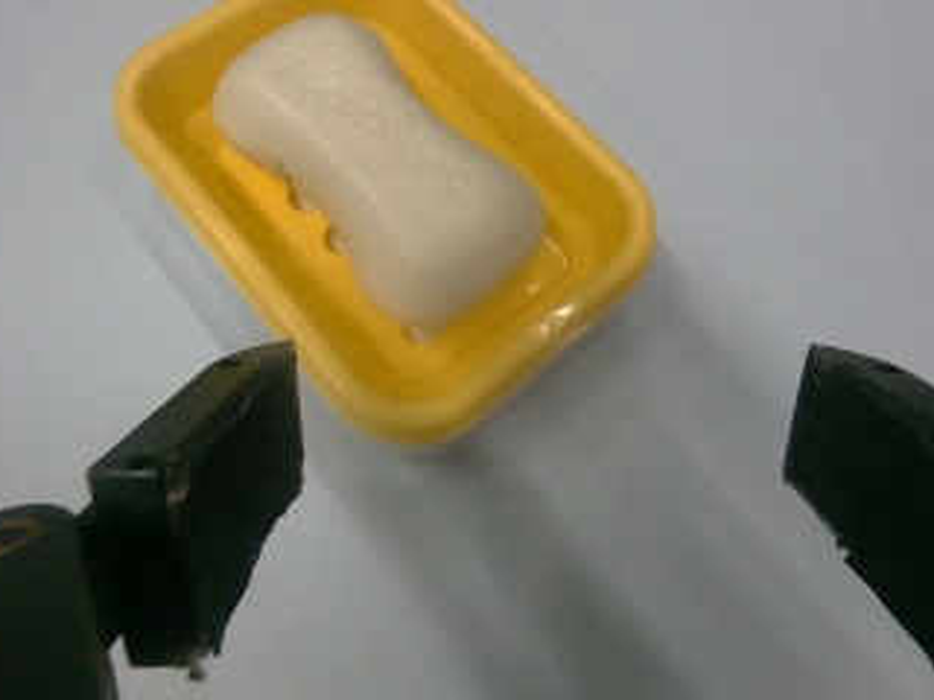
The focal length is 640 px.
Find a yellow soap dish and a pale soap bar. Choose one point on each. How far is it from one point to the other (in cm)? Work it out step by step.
Yellow soap dish: pixel (354, 366), depth ≈ 14.7 cm
Pale soap bar: pixel (436, 214), depth ≈ 14.8 cm
Offset across the image ≈ 4.0 cm
Depth offset = 14.8 − 14.7 = 0.1 cm
Straight-line distance = √(offset across the image² + depth offset²) = √(4.0² + 0.1²) = 4.0 cm
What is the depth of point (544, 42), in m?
0.22
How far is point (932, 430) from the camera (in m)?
0.07
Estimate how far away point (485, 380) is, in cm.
14.2
